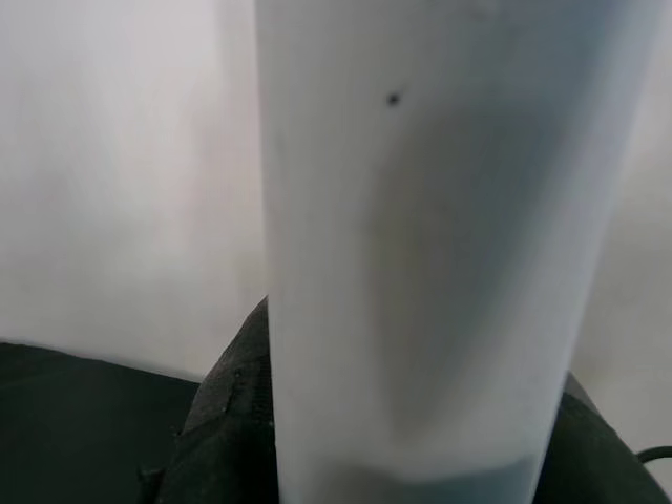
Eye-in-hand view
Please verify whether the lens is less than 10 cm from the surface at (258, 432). Yes.
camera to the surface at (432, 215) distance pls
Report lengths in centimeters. 5.1 cm.
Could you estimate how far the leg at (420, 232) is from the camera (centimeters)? 5.2 cm.
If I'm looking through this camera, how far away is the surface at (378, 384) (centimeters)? 6.0 cm.
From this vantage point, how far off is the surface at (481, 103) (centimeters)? 4.8 cm.
